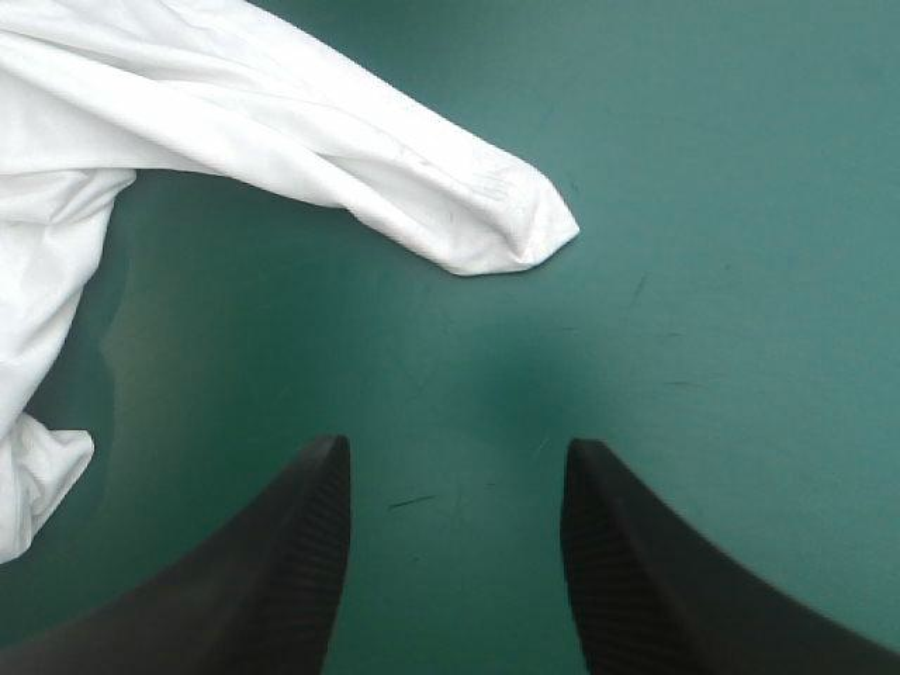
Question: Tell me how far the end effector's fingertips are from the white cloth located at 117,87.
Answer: The Euclidean distance from the gripper fingertips to the white cloth located at 117,87 is 11.9 in.

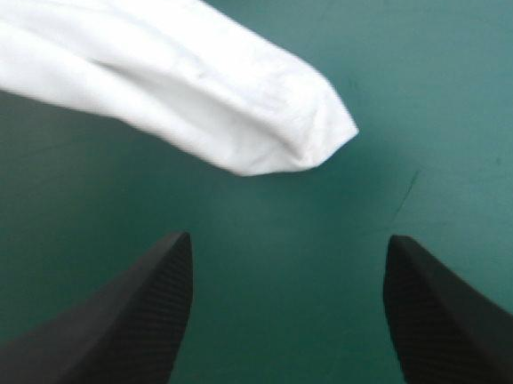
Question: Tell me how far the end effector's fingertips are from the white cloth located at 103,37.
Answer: The Euclidean distance from the gripper fingertips to the white cloth located at 103,37 is 5.8 in.

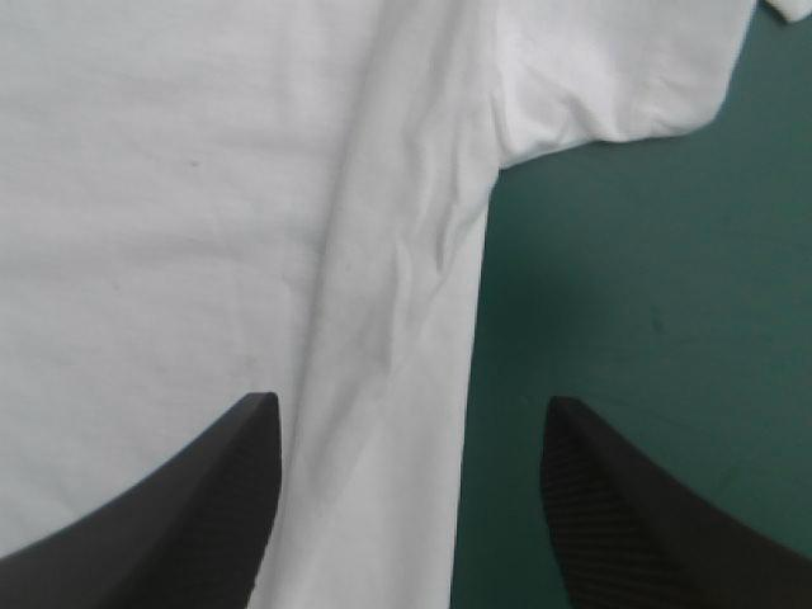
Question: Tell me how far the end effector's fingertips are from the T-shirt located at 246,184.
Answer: The Euclidean distance from the gripper fingertips to the T-shirt located at 246,184 is 4.5 in.

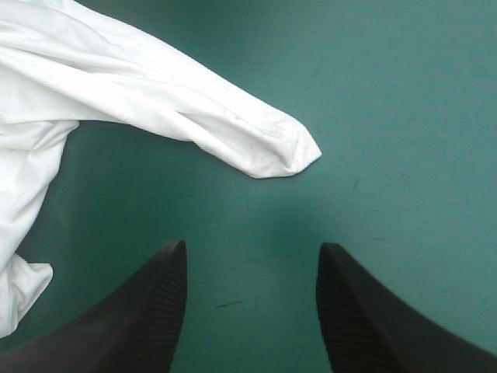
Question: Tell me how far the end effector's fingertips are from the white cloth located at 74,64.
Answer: The Euclidean distance from the gripper fingertips to the white cloth located at 74,64 is 11.8 in.

